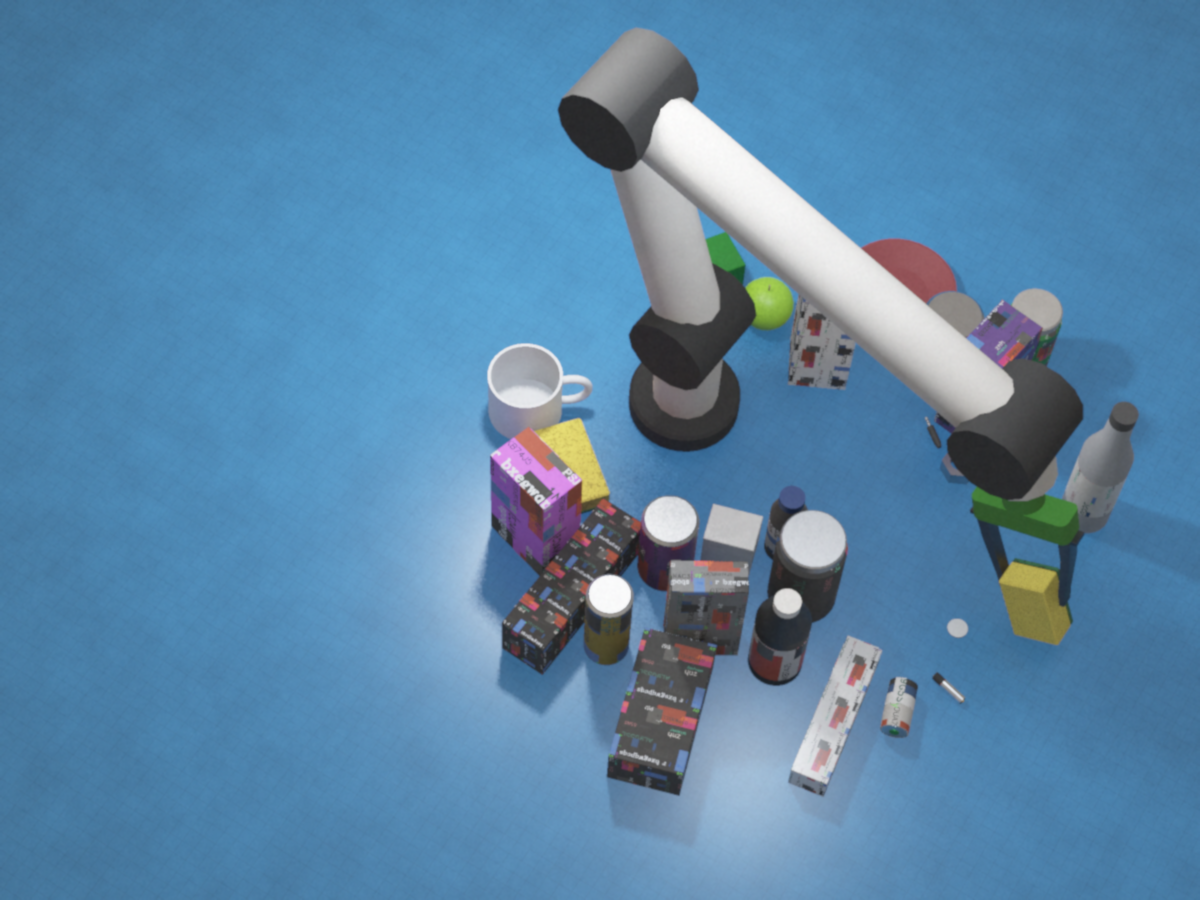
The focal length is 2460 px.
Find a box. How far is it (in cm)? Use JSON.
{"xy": [661, 711], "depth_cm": 273.4}
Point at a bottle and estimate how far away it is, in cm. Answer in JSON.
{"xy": [1103, 469], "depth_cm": 280.8}
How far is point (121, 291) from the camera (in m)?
3.063
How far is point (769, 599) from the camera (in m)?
2.746
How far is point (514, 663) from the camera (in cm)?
282.5
